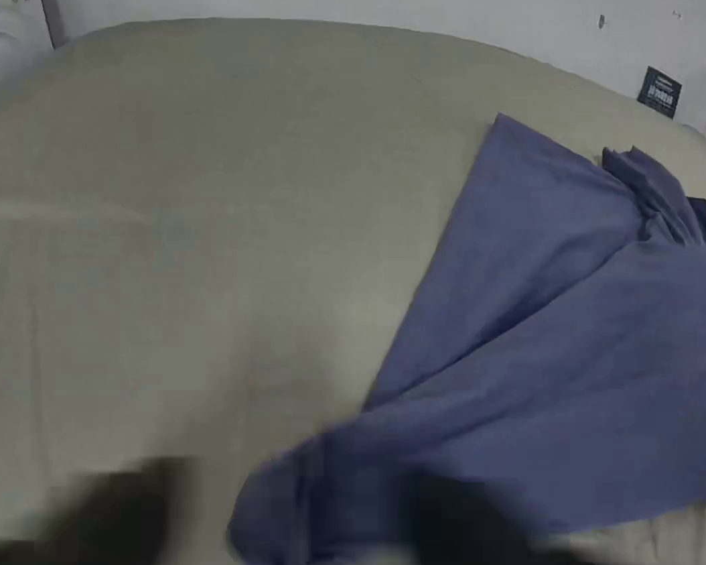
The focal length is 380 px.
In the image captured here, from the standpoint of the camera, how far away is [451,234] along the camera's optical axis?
0.26 metres

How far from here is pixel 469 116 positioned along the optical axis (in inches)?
16.48

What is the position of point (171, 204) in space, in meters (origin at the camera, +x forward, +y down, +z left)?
(0.251, -0.059, 0.130)

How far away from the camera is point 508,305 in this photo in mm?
224

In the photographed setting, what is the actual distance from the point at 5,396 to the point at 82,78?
1.824ft

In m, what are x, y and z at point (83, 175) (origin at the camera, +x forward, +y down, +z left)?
(0.268, -0.100, 0.232)

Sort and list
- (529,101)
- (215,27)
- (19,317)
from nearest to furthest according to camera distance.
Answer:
(19,317)
(529,101)
(215,27)

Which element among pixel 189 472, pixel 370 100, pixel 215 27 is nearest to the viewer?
pixel 189 472

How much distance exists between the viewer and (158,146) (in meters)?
0.30

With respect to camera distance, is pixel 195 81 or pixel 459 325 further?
pixel 195 81

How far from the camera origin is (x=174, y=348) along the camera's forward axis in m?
0.18

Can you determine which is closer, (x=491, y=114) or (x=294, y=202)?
(x=294, y=202)

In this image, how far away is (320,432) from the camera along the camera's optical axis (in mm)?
162

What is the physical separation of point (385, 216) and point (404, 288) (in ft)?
0.21

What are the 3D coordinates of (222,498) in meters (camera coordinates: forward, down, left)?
(0.139, 0.093, 0.054)

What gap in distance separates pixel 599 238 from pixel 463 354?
0.19 m

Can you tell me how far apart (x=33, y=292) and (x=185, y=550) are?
188 millimetres

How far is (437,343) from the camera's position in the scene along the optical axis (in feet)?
0.67

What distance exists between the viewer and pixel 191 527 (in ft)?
0.42

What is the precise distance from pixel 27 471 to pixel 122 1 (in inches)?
48.46

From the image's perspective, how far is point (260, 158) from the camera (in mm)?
301

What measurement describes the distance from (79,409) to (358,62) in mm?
564

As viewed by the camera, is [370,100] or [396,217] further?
[370,100]
